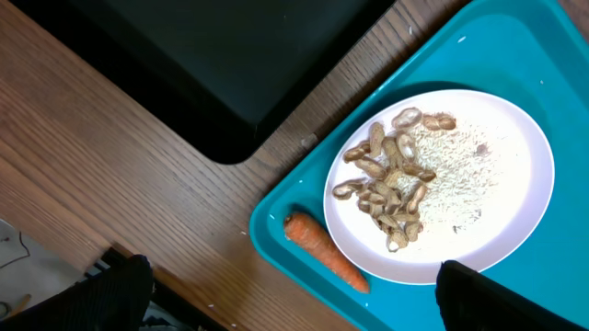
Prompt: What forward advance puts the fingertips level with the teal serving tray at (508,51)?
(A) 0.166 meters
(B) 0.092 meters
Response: (A) 0.166 meters

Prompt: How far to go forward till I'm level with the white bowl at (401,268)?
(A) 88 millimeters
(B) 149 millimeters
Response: (B) 149 millimeters

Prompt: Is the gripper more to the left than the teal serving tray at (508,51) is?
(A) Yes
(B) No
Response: (A) Yes

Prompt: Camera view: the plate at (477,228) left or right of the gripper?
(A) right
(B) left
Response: (A) right

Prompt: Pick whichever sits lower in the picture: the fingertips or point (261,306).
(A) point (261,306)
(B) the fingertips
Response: (A) point (261,306)

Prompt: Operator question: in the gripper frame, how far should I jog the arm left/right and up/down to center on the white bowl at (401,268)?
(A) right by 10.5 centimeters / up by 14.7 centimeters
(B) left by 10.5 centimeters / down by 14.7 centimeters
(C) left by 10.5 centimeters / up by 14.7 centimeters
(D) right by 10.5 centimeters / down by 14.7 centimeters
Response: (D) right by 10.5 centimeters / down by 14.7 centimeters

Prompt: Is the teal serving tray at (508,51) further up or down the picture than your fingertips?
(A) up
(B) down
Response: (A) up

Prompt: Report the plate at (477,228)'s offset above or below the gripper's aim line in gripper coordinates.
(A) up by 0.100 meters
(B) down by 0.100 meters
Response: (B) down by 0.100 meters

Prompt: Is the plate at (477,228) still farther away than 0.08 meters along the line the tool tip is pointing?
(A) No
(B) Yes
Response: (B) Yes

